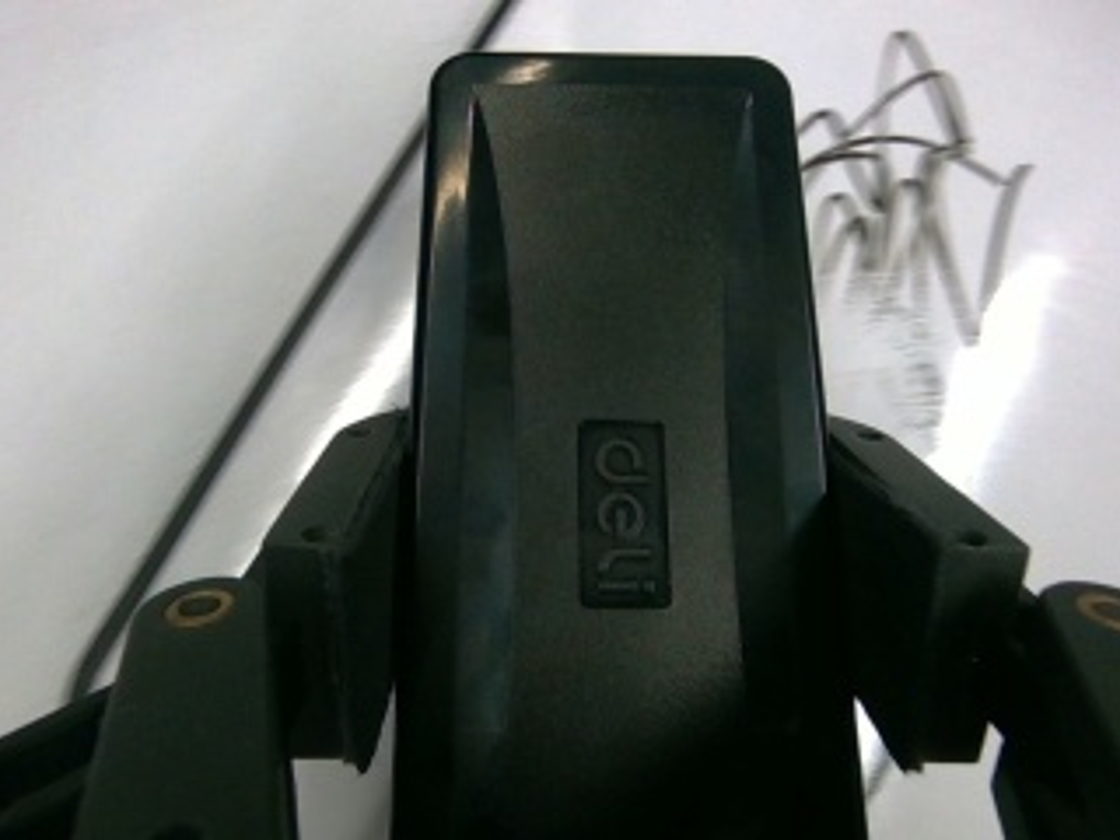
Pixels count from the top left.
How long does the small embossed logo measure from end to end? (in centimetres) Just the number.
Answer: 1.9
Compute the depth of the small embossed logo in camera coordinates. (in centimetres) Just the number.
Answer: 7.8
